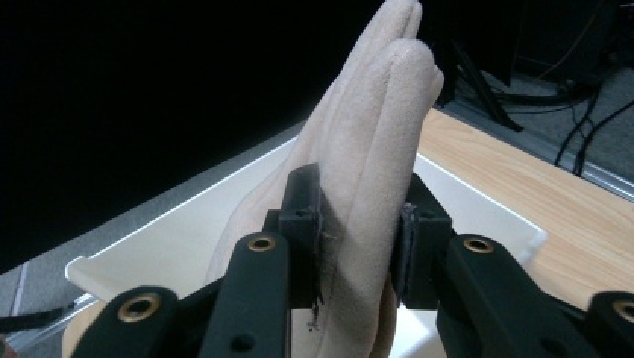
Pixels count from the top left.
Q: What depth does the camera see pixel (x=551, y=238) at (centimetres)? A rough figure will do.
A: About 34 cm.
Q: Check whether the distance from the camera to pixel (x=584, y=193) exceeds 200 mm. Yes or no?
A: Yes.
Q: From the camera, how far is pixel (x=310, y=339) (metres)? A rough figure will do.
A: About 0.09 m.
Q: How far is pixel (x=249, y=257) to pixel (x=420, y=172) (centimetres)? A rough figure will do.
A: About 22 cm.
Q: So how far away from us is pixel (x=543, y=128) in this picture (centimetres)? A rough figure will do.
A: About 129 cm.
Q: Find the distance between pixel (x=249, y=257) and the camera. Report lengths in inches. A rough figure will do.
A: About 3 in.
